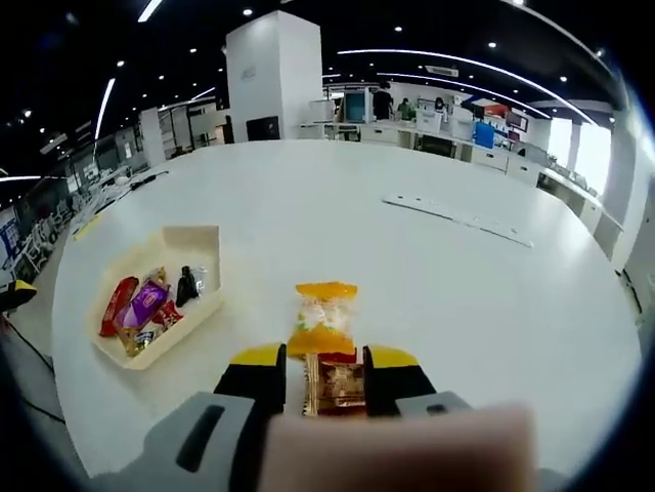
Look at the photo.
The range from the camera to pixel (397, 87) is 483.7 centimetres.
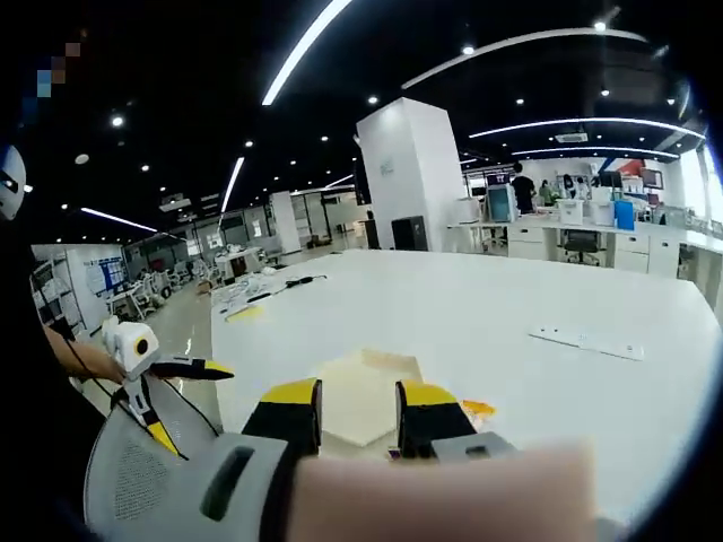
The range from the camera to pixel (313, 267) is 151.9 centimetres.
